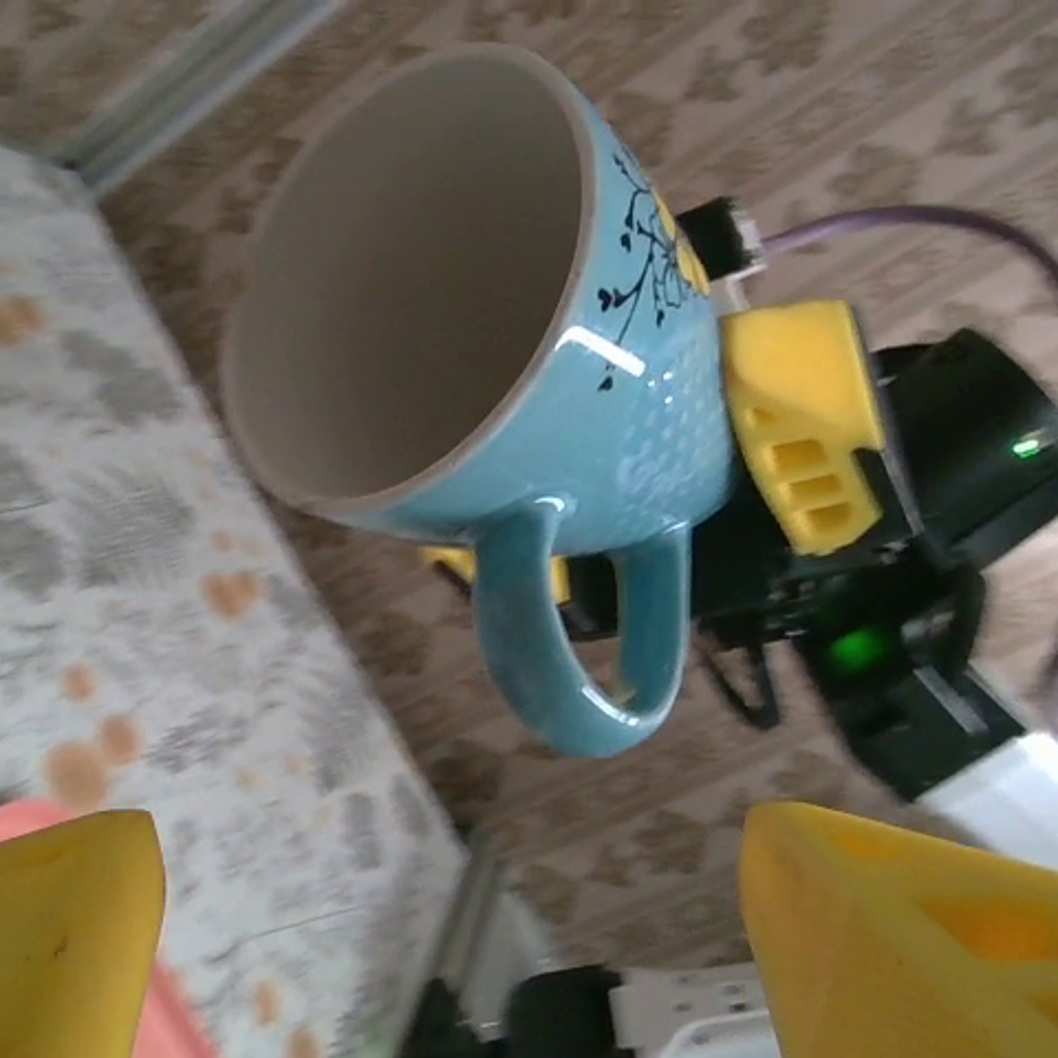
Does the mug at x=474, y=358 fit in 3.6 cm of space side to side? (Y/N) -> N.
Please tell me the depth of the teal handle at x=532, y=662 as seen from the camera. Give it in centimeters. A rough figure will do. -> Maybe 13 cm.
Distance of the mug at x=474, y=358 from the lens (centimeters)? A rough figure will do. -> Its depth is about 18 cm.
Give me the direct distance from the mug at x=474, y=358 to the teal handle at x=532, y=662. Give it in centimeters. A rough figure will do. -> I get 8 cm.
